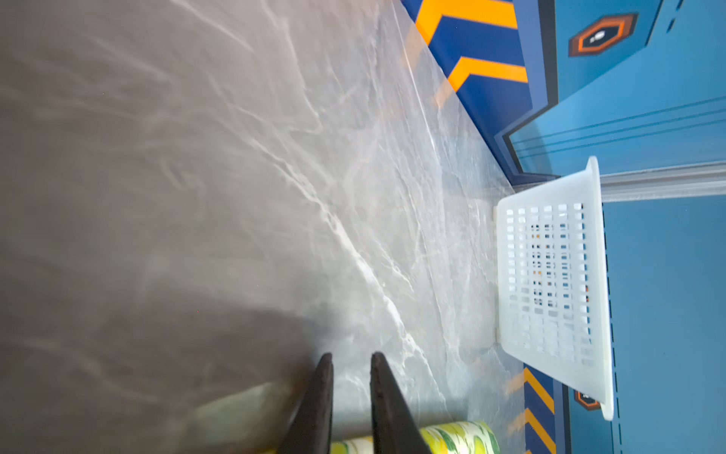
farther from viewpoint the surface at (250, 327) vs the lemon cloth at pixel (452, 436) - the lemon cloth at pixel (452, 436)
depth order the surface at (641, 290) vs the surface at (499, 297) - farther - the surface at (641, 290)
depth difference (the surface at (533, 151) farther than the surface at (618, 117)) - 4.2 inches
the surface at (611, 225) z-depth - 21.5 inches
measured depth of the surface at (463, 341) - 9.4 inches
